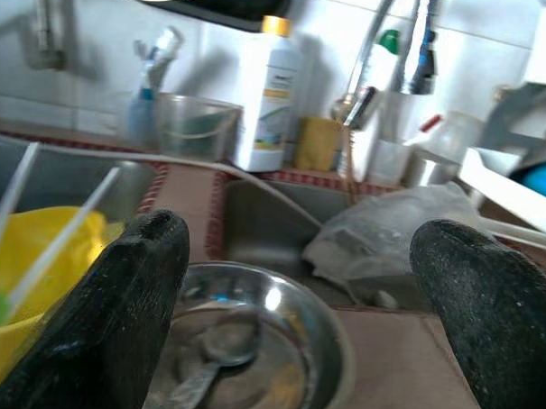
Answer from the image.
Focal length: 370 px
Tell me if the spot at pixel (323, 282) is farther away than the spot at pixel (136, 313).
Yes

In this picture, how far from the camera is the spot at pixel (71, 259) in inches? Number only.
8.5

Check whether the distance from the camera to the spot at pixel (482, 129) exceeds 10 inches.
Yes

